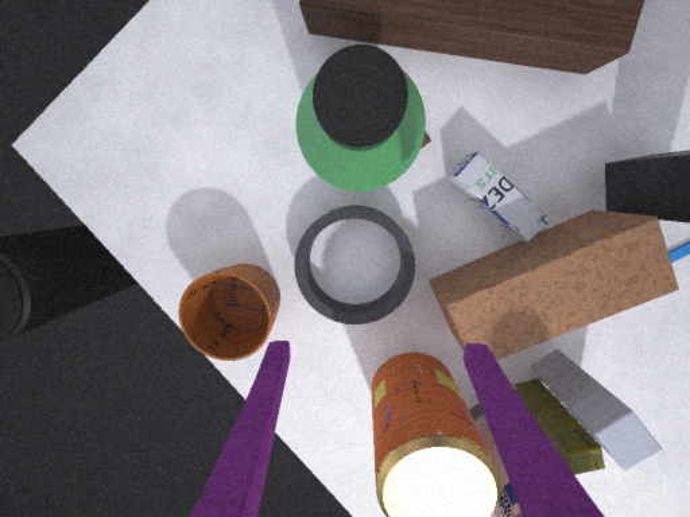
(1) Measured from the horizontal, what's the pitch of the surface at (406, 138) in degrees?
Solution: 63 degrees
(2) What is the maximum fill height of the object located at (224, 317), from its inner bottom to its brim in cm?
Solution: 4.6 centimeters
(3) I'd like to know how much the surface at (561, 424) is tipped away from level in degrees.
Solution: 90 degrees
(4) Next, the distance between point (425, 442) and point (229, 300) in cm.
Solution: 18.9 centimeters
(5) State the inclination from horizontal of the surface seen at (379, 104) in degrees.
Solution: 0 degrees
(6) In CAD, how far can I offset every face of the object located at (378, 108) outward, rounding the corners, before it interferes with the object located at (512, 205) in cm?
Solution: 4.1 centimeters
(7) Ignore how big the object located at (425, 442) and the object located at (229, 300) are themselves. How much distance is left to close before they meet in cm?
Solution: 9.7 centimeters
